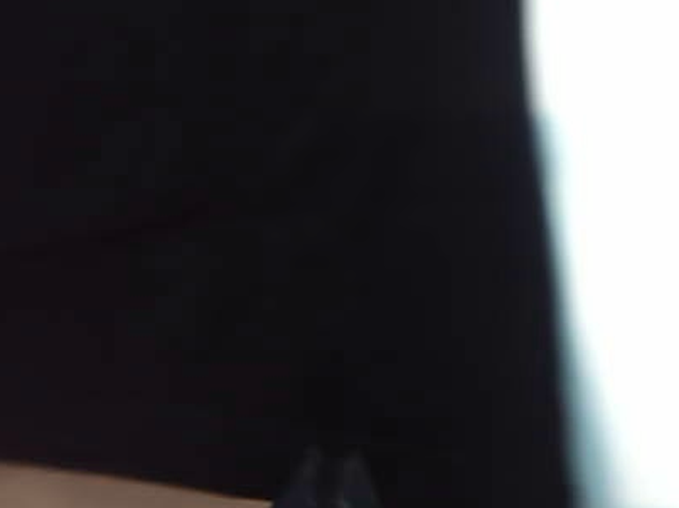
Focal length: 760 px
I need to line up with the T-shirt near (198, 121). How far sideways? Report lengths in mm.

From here, 60mm to the left.

